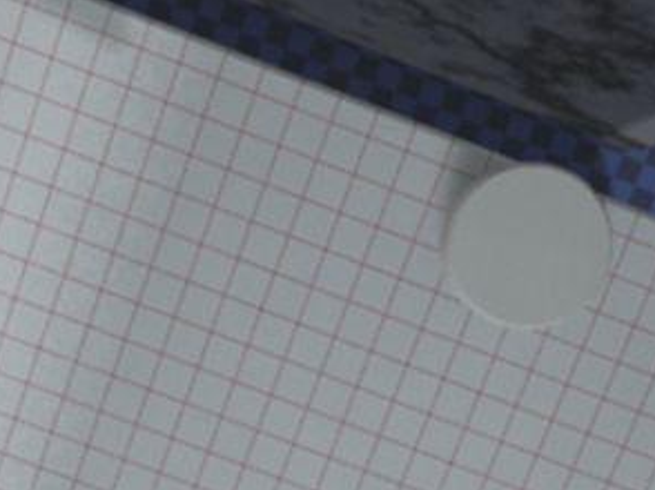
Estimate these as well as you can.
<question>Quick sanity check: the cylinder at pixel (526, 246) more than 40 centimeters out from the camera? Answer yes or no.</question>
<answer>No</answer>
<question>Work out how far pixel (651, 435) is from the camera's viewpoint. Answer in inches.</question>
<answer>Maybe 9.1 inches.</answer>
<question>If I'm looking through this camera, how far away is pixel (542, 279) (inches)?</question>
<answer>About 8.3 inches from the camera.</answer>
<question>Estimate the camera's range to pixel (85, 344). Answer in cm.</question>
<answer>Maybe 23.8 centimeters.</answer>
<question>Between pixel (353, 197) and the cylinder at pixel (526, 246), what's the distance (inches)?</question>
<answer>Close to 2.2 inches.</answer>
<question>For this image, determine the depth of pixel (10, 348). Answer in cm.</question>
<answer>That's 23.9 centimeters.</answer>
